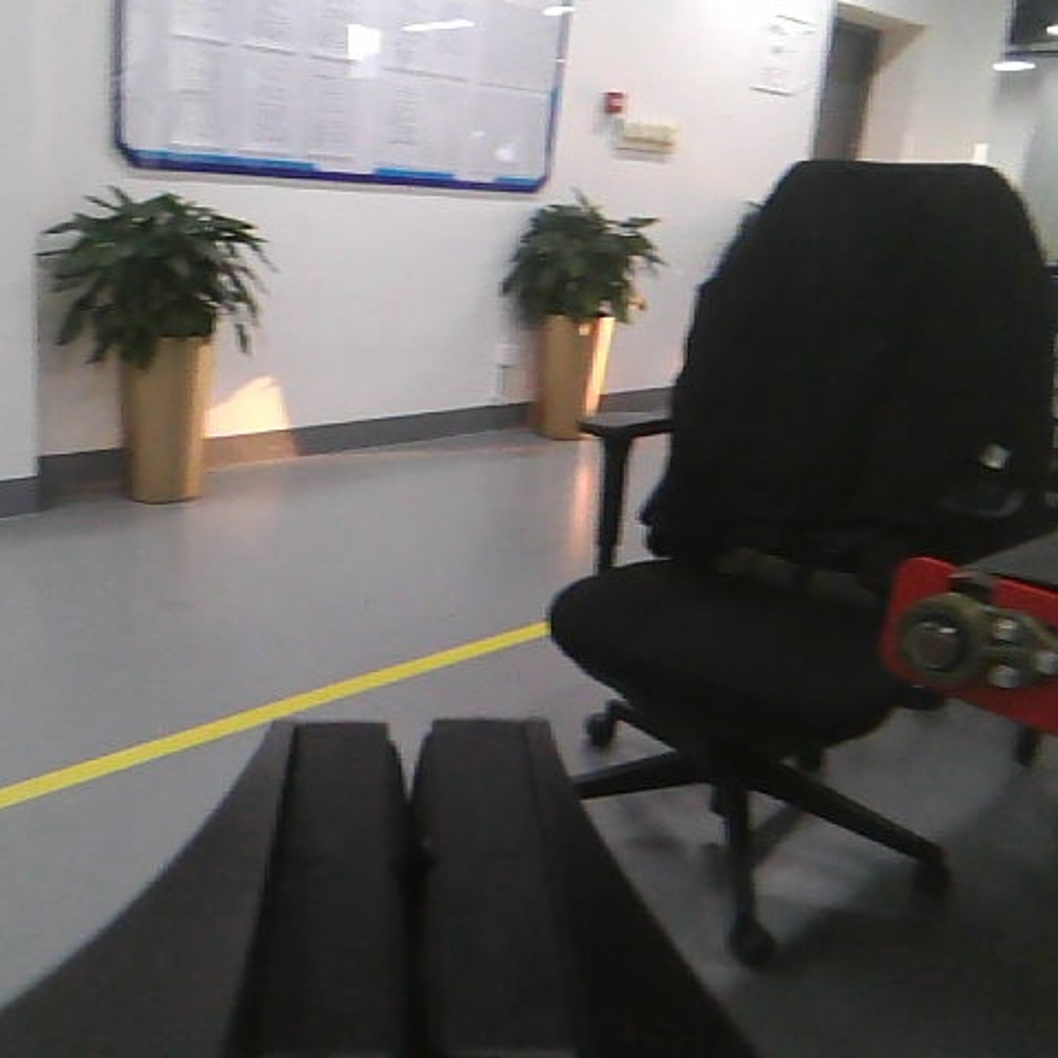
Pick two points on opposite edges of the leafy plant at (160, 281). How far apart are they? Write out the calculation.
Actual span: about 62.0 cm
Endpoints: (52, 266), (255, 295)
Span in the image = sqrt((255 - 52)^2 + (295 - 266)^2) = 205 px
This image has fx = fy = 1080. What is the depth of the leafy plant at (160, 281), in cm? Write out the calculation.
Depth = focal length * actual span / span in the image = 1080 * 62.0 / 205 = 326.6 cm
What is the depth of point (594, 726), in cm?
202.1
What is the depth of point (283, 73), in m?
3.575
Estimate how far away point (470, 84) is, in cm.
407.7
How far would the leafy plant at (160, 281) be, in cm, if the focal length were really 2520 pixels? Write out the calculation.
Depth = focal length * actual span / span in the image = 2520 * 62.0 / 205 = 762.1 cm
